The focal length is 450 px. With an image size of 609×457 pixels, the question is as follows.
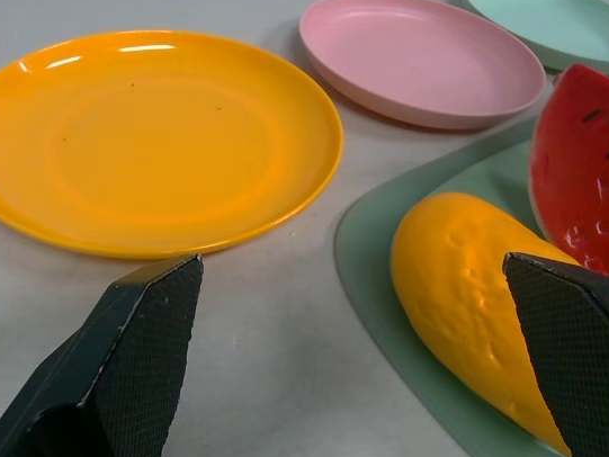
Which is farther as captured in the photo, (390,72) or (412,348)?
(390,72)

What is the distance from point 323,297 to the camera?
19.8 cm

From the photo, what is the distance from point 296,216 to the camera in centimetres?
23.0

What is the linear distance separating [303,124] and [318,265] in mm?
101

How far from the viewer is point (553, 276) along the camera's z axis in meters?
0.081

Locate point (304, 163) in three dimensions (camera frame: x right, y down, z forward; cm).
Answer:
(0.0, -3.6, 24.6)

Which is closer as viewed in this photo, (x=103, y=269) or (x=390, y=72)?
(x=103, y=269)

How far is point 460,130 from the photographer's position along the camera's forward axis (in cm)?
30.2

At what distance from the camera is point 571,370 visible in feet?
0.247

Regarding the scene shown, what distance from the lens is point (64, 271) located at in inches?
7.48

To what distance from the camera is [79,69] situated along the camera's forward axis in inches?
10.84

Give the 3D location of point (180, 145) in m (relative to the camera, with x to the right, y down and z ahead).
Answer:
(-0.070, -0.047, 0.253)

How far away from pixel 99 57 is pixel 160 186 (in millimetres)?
117

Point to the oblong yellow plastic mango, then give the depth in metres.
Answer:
[476, 307], 0.146 metres

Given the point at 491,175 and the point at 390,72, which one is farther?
the point at 390,72

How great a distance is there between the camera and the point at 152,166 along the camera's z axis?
23.9 cm

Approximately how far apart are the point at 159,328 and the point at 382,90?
10.86 inches

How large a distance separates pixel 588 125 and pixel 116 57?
0.277m
